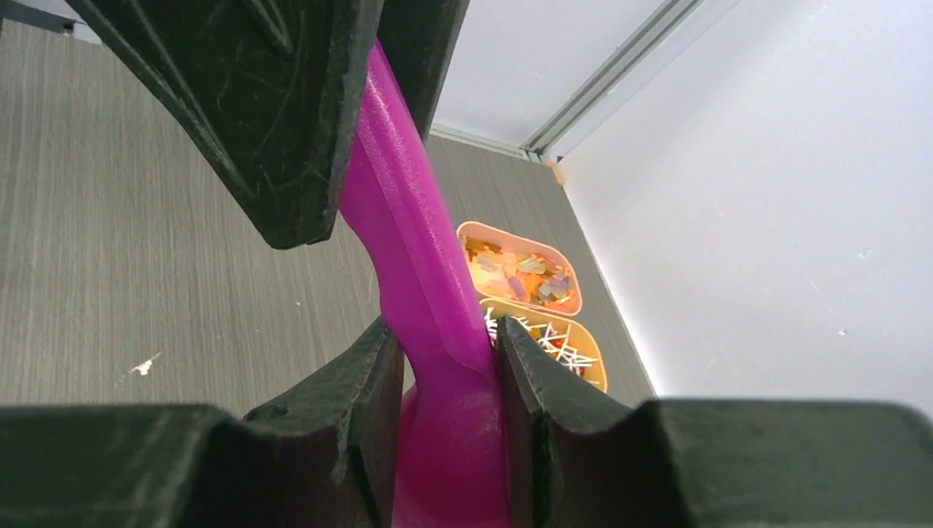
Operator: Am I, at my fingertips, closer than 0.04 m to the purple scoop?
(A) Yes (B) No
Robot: B
